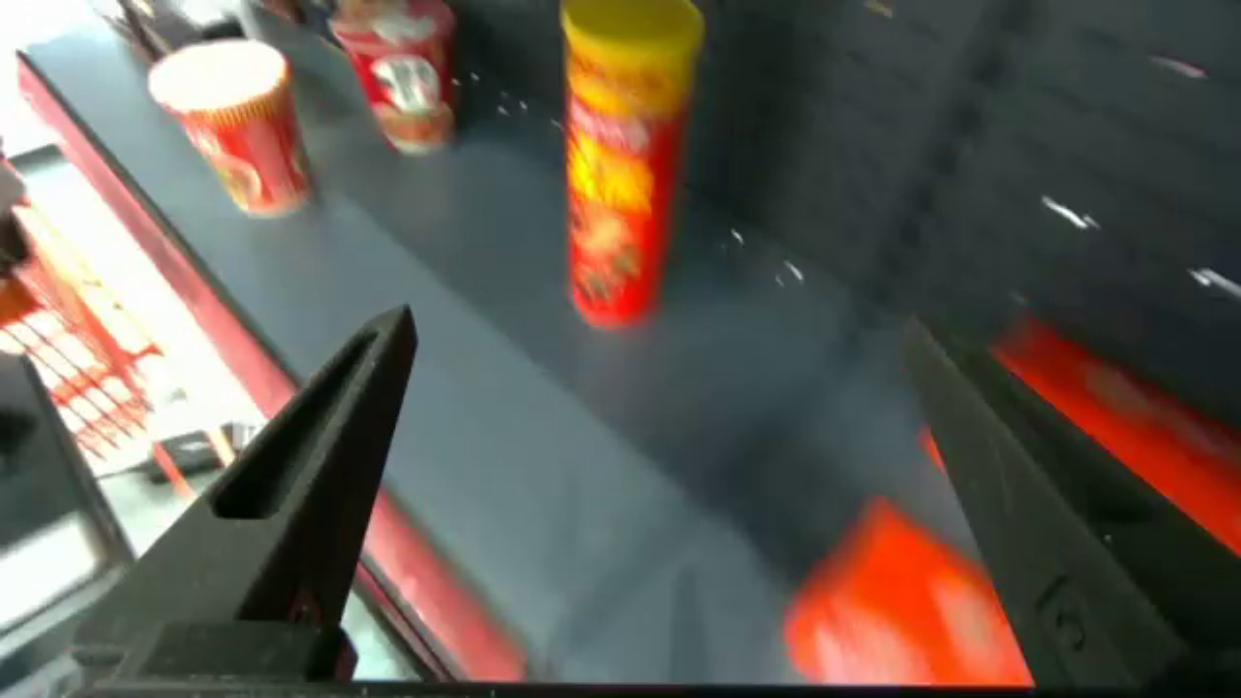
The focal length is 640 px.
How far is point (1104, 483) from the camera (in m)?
0.081
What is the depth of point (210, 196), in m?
0.546
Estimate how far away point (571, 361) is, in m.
0.446
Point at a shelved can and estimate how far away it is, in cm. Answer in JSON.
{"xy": [222, 84], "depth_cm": 46.3}
